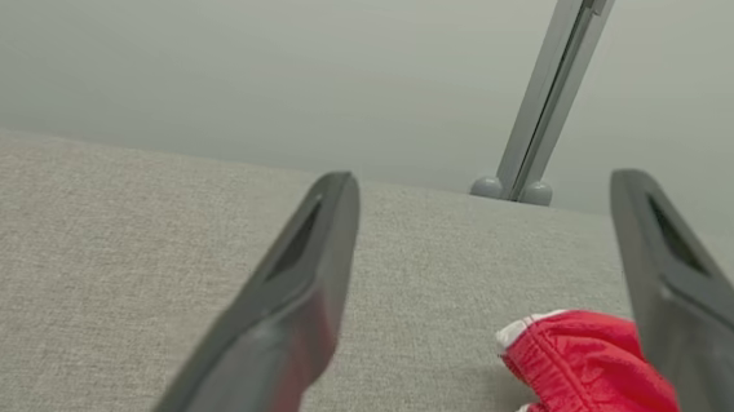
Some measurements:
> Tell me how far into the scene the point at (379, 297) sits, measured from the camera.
As far as I can tell, the point at (379, 297) is 13.6 inches from the camera.
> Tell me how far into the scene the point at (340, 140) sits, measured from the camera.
As far as I can tell, the point at (340, 140) is 29.6 inches from the camera.
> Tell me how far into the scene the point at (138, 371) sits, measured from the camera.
As far as I can tell, the point at (138, 371) is 11.1 inches from the camera.
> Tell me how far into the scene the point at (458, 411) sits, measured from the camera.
As far as I can tell, the point at (458, 411) is 11.3 inches from the camera.
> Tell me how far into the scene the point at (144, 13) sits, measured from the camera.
As far as I can tell, the point at (144, 13) is 26.5 inches from the camera.
